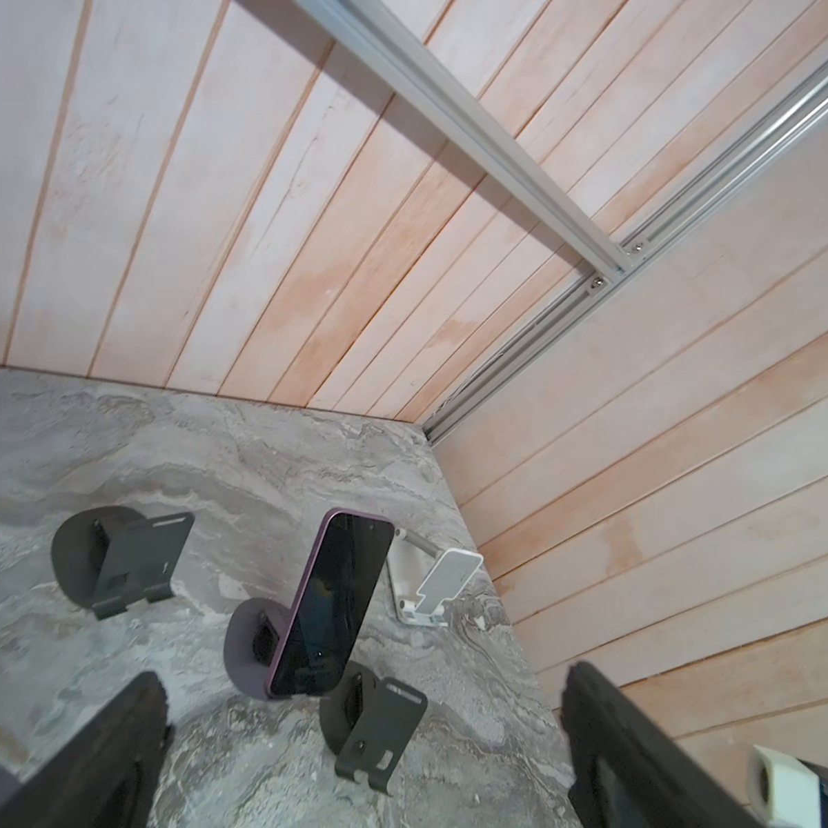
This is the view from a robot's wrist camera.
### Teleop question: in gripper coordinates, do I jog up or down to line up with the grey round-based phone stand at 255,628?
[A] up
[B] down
[B] down

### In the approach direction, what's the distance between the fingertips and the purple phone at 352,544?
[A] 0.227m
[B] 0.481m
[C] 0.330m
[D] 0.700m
[A] 0.227m

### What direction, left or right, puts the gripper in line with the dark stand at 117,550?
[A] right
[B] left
[B] left

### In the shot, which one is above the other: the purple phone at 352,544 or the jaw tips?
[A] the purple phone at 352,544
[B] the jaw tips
[A] the purple phone at 352,544

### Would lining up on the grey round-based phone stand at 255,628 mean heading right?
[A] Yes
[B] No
[B] No

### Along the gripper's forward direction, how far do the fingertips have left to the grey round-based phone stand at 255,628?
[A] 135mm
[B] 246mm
[B] 246mm

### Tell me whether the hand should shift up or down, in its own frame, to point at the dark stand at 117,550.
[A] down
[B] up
[A] down

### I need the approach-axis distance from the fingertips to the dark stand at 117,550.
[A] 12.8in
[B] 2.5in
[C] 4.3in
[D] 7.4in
[D] 7.4in

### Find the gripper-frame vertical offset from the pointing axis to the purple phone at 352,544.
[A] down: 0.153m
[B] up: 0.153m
[A] down: 0.153m

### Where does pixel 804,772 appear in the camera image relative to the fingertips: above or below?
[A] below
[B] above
[A] below

